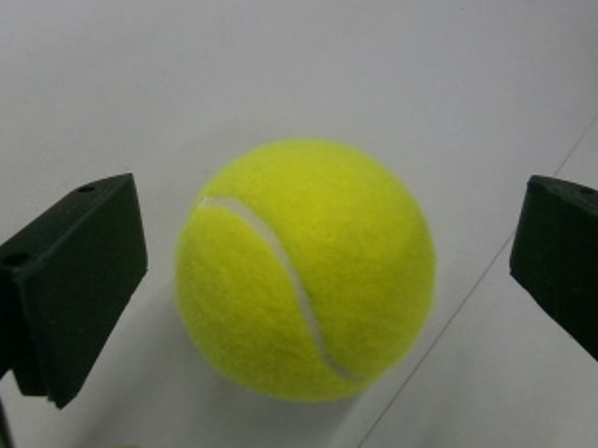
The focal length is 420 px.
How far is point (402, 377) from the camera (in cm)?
13.5
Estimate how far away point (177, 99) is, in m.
0.147
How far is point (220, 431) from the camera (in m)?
0.118
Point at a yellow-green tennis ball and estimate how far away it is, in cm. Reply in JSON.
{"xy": [306, 268], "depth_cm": 8.1}
